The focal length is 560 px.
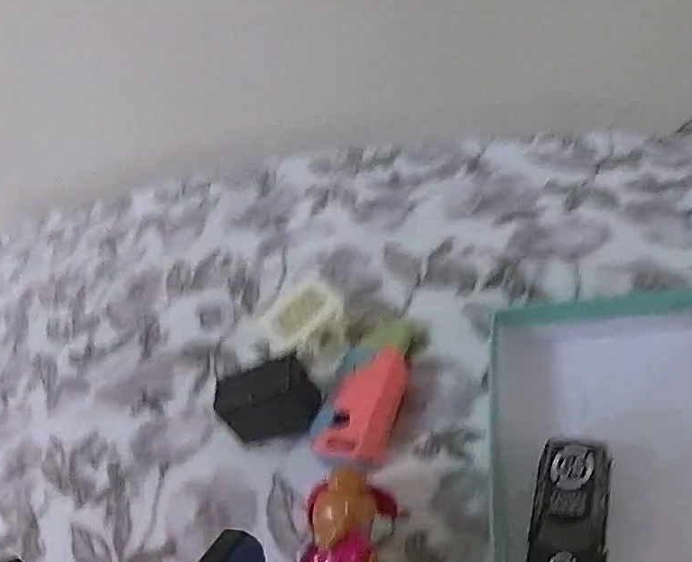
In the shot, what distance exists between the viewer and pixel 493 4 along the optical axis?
1.445 ft

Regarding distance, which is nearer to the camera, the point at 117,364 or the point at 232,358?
the point at 232,358

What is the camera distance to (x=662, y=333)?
0.273m

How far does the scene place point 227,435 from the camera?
1.075 feet

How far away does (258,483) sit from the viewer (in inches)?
11.55

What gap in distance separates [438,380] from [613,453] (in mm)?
108

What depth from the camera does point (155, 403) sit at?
37.1 centimetres

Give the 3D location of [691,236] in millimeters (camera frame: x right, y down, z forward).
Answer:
(232, -38, 327)

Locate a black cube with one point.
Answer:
[266,400]

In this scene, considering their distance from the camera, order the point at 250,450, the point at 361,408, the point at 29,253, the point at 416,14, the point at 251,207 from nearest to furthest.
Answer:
1. the point at 361,408
2. the point at 250,450
3. the point at 416,14
4. the point at 251,207
5. the point at 29,253

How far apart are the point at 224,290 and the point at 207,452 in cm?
15.2

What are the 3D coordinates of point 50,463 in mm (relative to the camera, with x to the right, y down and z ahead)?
(-232, 122, 364)

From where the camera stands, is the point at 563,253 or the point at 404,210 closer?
the point at 563,253

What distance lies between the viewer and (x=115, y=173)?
708 millimetres

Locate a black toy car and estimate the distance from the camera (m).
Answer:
(568,518), 0.194 m

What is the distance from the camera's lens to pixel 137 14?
0.550 metres

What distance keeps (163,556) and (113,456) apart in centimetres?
9.5

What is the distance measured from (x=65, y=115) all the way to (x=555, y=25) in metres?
0.610

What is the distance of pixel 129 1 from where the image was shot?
0.540 meters
